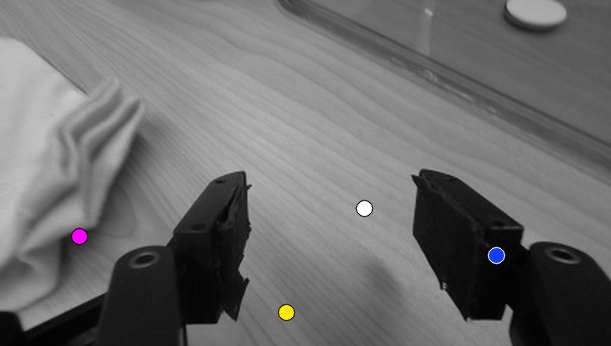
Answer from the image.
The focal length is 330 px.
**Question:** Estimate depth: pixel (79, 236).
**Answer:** 5.1 inches

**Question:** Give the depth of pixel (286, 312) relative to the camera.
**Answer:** 4.5 inches

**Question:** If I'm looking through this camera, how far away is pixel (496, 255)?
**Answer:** 2.6 inches

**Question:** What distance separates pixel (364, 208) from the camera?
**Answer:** 5.4 inches

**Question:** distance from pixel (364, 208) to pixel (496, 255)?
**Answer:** 2.8 inches

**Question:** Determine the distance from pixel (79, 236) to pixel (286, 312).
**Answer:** 3.5 inches

